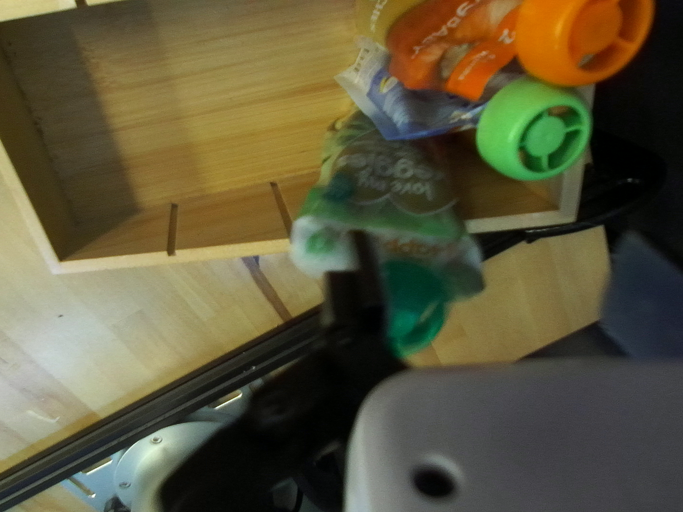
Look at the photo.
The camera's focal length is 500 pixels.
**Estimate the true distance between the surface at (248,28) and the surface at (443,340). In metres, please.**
0.283 m.

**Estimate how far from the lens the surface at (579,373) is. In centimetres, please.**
9.5 cm.

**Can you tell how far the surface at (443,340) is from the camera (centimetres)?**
42.1 cm.

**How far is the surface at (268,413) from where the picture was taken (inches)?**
4.0 in.

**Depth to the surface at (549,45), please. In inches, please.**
5.7 in.

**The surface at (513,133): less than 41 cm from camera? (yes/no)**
Yes.

